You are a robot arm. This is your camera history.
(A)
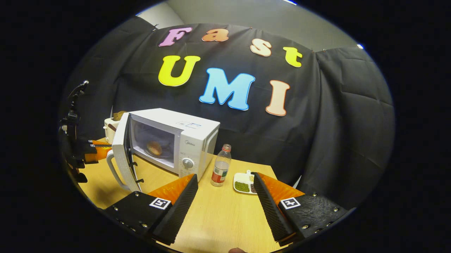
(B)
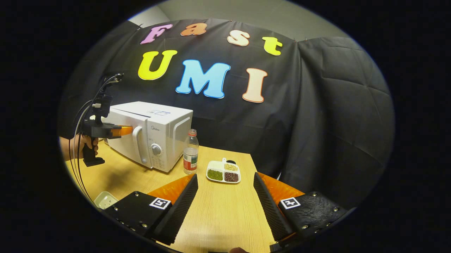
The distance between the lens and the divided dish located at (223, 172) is 19.9 inches.
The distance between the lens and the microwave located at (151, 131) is 12.8 inches.
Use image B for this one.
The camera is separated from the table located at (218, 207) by 11.7 inches.
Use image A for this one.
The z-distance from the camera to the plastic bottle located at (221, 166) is 16.3 inches.
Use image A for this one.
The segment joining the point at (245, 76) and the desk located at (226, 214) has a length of 34.0 inches.
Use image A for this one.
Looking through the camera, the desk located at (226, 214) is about 11.3 inches away.
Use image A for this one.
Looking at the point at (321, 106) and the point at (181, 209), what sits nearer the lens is the point at (181, 209).
